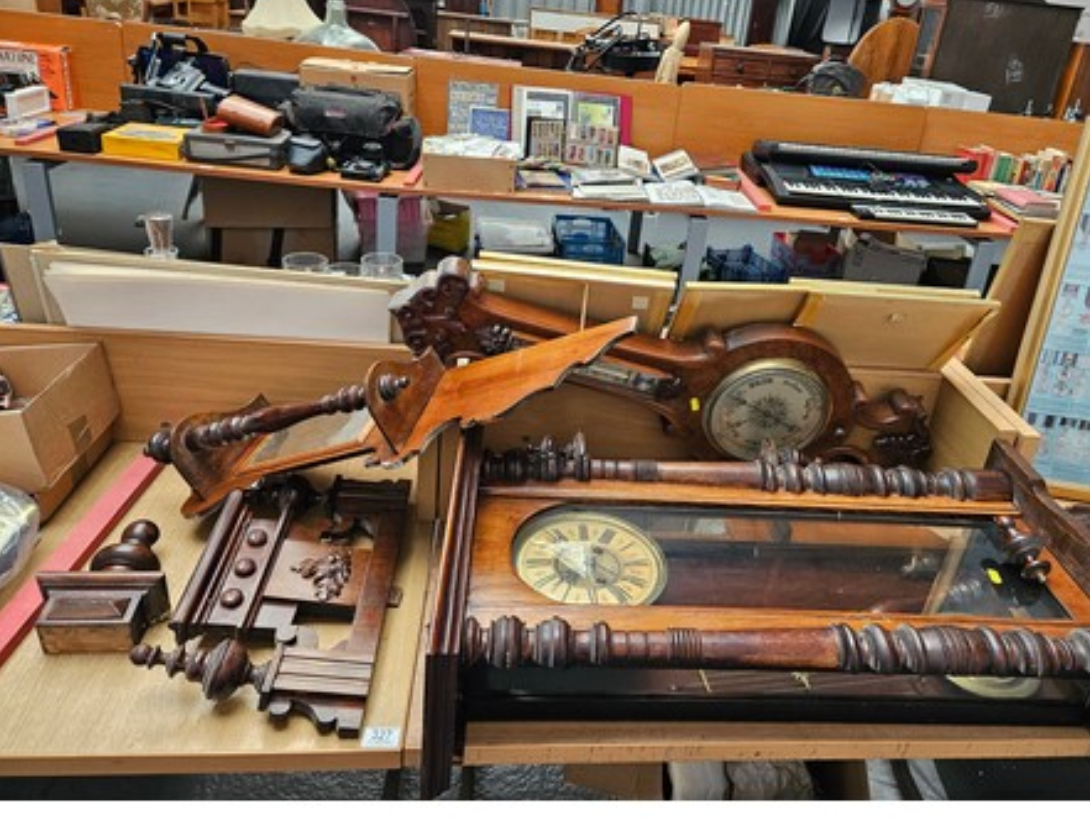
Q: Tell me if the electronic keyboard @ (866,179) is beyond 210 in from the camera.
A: No.
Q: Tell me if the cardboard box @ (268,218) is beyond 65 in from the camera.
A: Yes.
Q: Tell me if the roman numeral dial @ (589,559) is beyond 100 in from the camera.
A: No.
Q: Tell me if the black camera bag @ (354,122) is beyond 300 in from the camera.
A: No.
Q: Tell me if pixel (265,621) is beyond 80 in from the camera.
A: No.
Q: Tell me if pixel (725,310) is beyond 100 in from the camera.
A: No.
